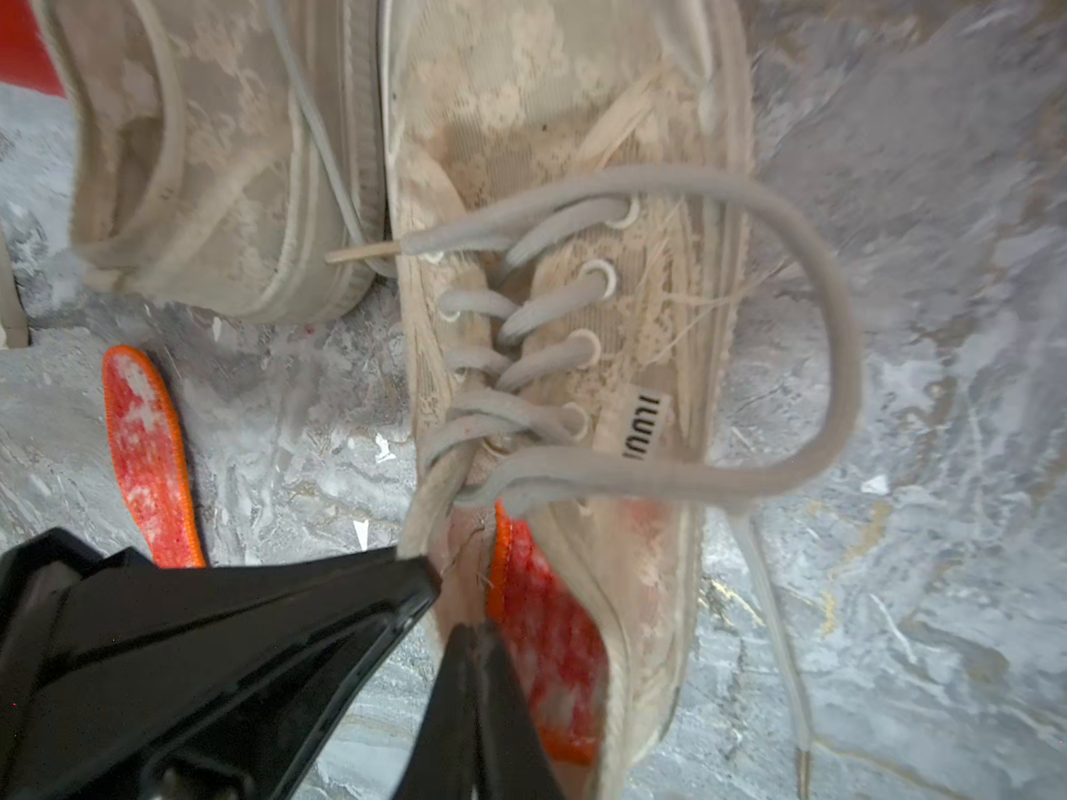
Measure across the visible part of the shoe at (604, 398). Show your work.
Actual size ≈ 12.9 cm
Opposite edges: (411, 398), (859, 398)
Size in pixels = 859 - 411 = 448 px
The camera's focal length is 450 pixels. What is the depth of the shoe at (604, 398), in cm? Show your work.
Distance from the camera = focal length × actual size / size in pixels = 450 × 12.9 / 448 = 13.0 cm
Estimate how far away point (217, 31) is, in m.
0.12
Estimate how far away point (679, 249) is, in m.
0.10
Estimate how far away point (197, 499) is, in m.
0.30
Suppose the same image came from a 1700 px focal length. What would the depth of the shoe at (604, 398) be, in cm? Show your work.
Distance from the camera = focal length × actual size / size in pixels = 1700 × 12.9 / 448 = 49.0 cm
